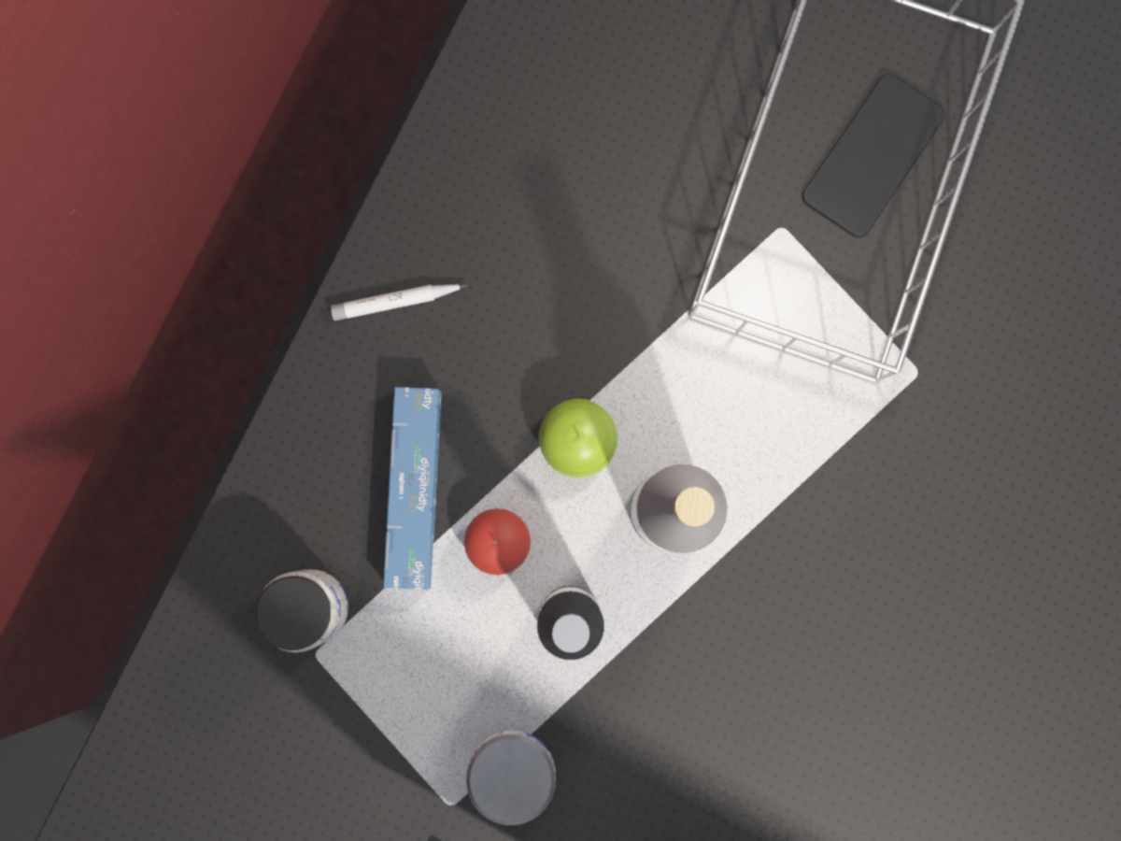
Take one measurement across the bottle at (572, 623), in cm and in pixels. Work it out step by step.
Physical span: about 5.8 cm
Edge pixels: (537, 623), (603, 623)
Apparent span = 603 - 537 = 66 px
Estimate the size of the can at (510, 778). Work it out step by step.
Physical span: about 8.7 cm
Edge pixels: (510, 731), (510, 824)
Apparent span = 824 - 731 = 93 px
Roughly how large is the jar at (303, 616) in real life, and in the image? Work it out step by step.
Physical span: about 7.0 cm
Edge pixels: (285, 574), (317, 645)
Apparent span = sqrt((317 - 285)^2 + (645 - 574)^2) = 78 px
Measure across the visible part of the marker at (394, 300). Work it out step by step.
Physical span: about 13.6 cm
Edge pixels: (332, 313), (467, 285)
Apparent span = sqrt((467 - 332)^2 + (313 - 285)^2) = 138 px
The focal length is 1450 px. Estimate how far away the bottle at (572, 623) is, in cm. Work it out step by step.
Distance from the camera = focal length * physical span / apparent span = 1450 * 5.8 / 66 = 127.4 cm
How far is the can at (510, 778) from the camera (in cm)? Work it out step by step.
Distance from the camera = focal length * physical span / apparent span = 1450 * 8.7 / 93 = 135.6 cm
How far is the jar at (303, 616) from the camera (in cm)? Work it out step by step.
Distance from the camera = focal length * physical span / apparent span = 1450 * 7.0 / 78 = 130.1 cm
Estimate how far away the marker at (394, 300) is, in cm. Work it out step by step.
Distance from the camera = focal length * physical span / apparent span = 1450 * 13.6 / 138 = 142.9 cm
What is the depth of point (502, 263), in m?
1.443
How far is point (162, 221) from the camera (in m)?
1.469
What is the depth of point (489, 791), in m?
1.371
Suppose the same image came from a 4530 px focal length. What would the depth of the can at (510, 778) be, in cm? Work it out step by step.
Distance from the camera = focal length * physical span / apparent span = 4530 * 8.7 / 93 = 423.8 cm
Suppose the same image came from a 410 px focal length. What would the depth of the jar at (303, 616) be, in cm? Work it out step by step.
Distance from the camera = focal length * physical span / apparent span = 410 * 7.0 / 78 = 36.8 cm
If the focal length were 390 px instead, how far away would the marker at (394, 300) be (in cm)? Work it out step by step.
Distance from the camera = focal length * physical span / apparent span = 390 * 13.6 / 138 = 38.4 cm
